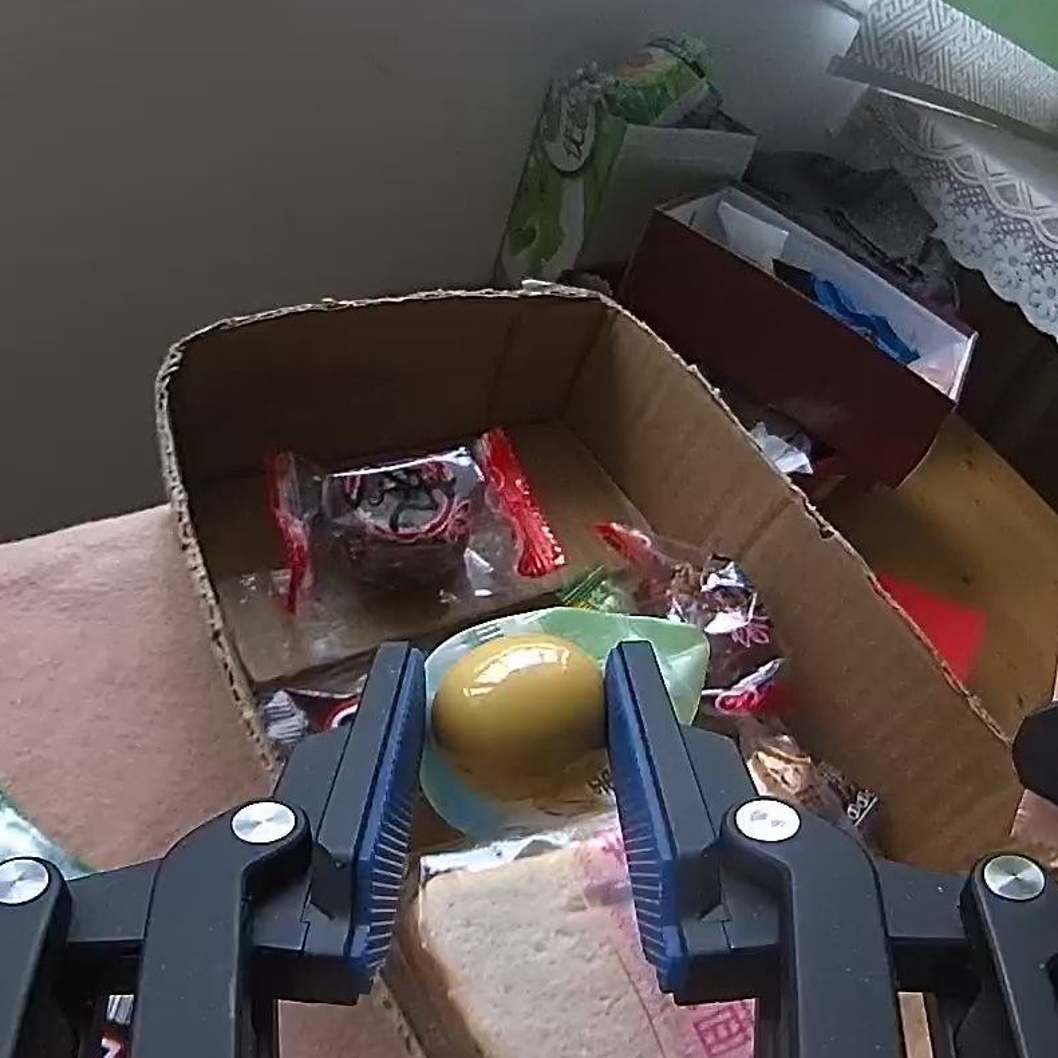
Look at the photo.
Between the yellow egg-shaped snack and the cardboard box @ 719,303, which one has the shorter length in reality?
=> yellow egg-shaped snack
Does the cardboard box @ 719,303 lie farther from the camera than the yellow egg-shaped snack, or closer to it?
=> farther
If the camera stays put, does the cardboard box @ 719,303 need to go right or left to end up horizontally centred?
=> left
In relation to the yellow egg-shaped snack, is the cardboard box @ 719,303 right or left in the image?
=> right
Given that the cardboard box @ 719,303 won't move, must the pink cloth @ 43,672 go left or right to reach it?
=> right
